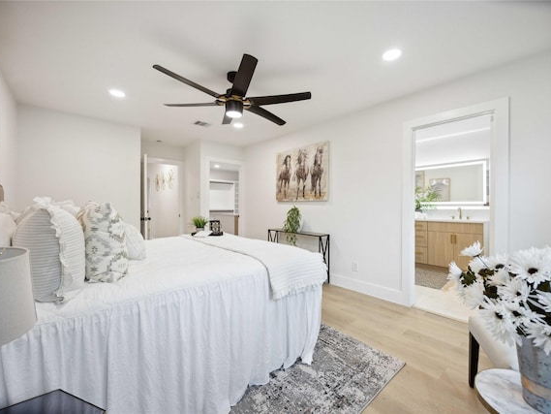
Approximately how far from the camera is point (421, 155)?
4936 mm

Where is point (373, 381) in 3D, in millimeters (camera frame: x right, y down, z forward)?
(676, 1200, 1597)

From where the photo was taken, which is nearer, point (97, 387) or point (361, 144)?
point (97, 387)

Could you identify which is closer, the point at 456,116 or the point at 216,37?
the point at 216,37

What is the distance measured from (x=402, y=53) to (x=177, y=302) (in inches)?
99.6

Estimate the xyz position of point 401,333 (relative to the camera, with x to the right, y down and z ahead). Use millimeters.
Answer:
(1205, 1201, 2206)

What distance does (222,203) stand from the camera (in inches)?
309

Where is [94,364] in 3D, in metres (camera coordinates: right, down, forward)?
(-0.80, 0.69, 1.05)

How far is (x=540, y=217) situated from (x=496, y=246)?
0.40 m

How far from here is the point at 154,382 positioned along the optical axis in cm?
120

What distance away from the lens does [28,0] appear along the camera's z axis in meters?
1.53

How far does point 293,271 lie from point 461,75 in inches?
100

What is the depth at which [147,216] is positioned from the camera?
4.15m

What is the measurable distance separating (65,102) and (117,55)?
1.58 meters

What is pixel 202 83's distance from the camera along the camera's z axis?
252 centimetres

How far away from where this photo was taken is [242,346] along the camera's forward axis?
1.48 meters

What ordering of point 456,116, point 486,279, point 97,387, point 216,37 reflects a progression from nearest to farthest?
point 486,279 < point 97,387 < point 216,37 < point 456,116

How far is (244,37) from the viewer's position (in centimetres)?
181

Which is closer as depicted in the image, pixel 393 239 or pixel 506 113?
pixel 506 113

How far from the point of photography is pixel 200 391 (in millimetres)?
1320

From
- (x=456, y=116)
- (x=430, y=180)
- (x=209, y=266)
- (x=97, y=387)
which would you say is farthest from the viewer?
(x=430, y=180)

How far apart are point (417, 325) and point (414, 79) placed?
251 cm

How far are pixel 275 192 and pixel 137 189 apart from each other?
238cm
